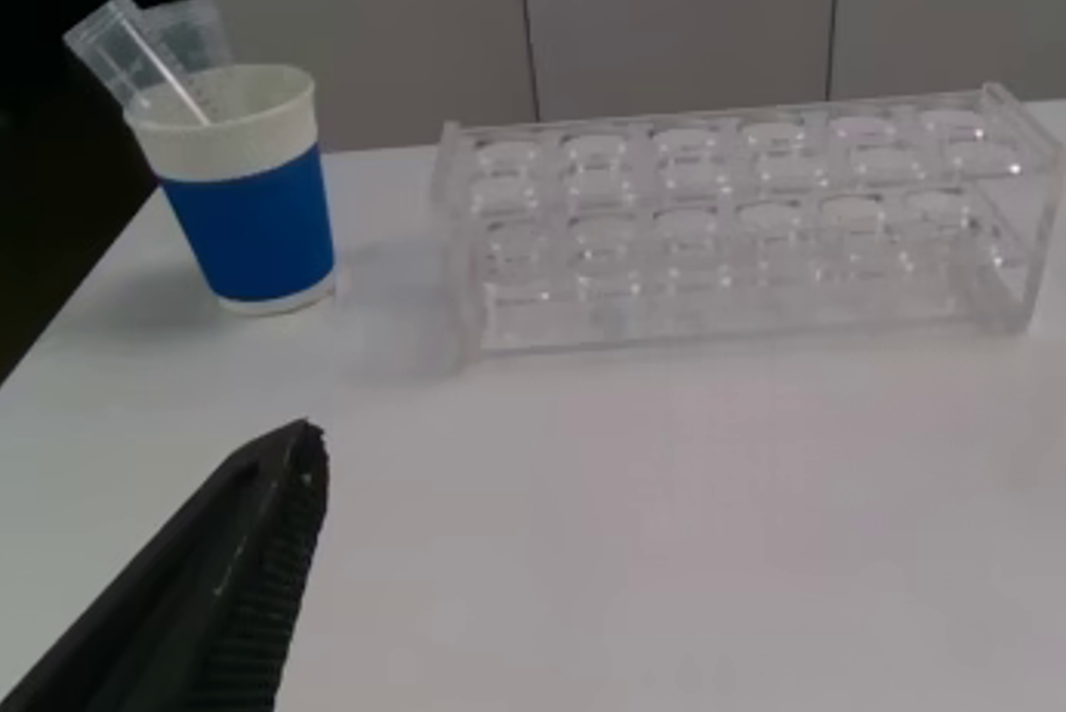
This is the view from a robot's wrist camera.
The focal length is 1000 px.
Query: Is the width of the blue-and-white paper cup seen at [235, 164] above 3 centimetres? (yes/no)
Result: Yes.
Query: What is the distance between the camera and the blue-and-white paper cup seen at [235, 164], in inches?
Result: 15.9
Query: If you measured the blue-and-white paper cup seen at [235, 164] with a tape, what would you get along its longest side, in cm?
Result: 10.7
